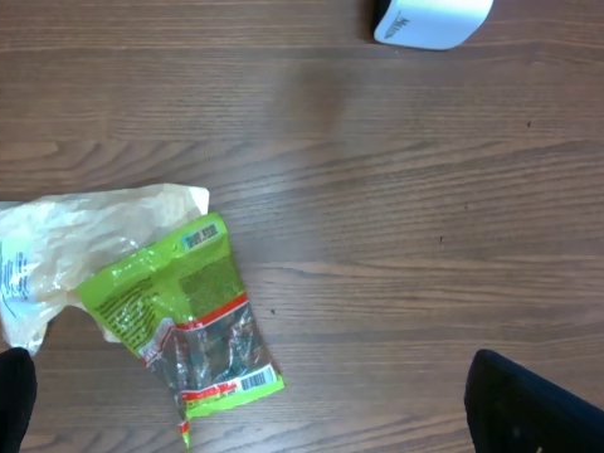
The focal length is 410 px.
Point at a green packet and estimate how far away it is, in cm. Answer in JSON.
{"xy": [165, 297], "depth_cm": 36.7}
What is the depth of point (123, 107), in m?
0.395
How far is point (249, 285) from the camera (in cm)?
40.8
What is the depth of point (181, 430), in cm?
40.4
